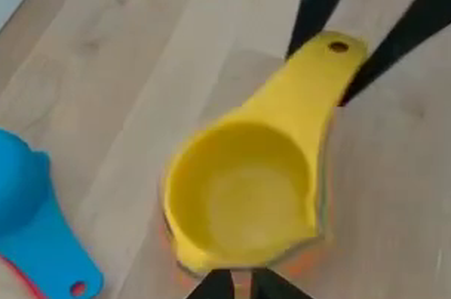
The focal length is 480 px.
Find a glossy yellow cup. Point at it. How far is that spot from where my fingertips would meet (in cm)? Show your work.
Where the fingertips would meet: at (242, 295), depth ~ 11.0 cm
Glossy yellow cup: at (242, 191), depth ~ 23.0 cm
Ahead = object depth - fingertip depth = 23.0 - 11.0 = 12.0 cm
Right of the fingertips ~ 1.1 cm
Down from the fingertips ~ -2.9 cm
Total distance = sqrt(ahead**2 + right**2 + down**2) = sqrt(12.0**2 + 1.1**2 + (-2.9)**2) = 12.4 cm
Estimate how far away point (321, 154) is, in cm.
22.0
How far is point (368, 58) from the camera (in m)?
0.24
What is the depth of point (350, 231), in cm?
28.2
